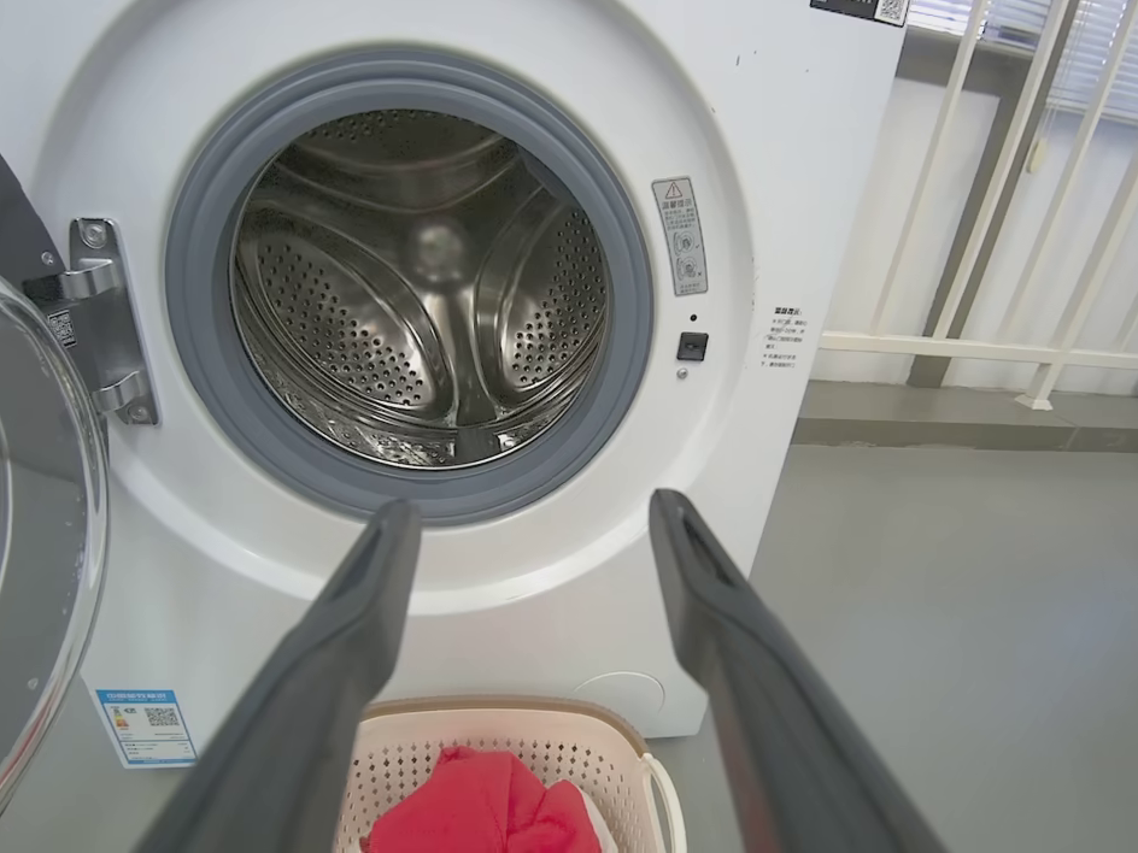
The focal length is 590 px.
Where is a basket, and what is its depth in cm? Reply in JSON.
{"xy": [570, 740], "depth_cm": 48.1}
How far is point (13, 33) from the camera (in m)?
0.272
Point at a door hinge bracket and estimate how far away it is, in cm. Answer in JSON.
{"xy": [83, 294], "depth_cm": 31.8}
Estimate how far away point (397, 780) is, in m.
0.476
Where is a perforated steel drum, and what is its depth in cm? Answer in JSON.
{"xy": [421, 278], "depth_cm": 67.7}
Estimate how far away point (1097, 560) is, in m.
0.936
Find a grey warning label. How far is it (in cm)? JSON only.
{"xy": [673, 188], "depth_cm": 37.1}
